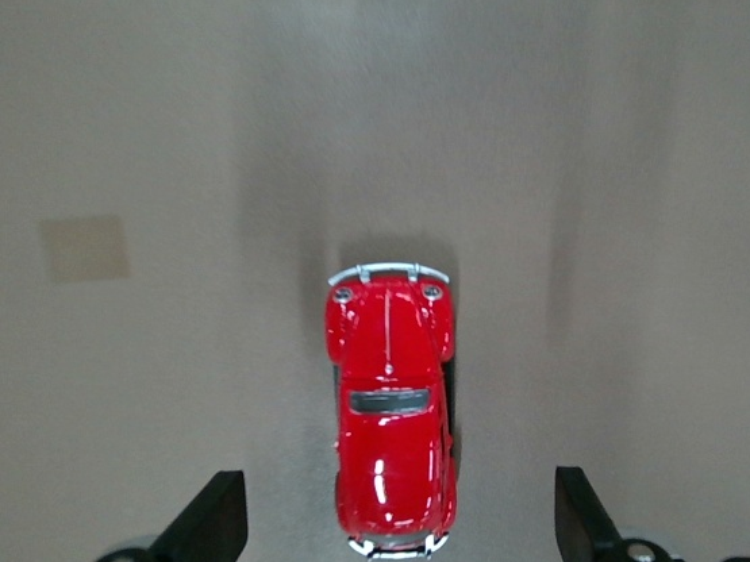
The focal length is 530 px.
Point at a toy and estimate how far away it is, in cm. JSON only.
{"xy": [388, 315], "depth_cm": 17.2}
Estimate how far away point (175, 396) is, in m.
0.201
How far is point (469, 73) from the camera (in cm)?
18.6
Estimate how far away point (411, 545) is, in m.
0.192
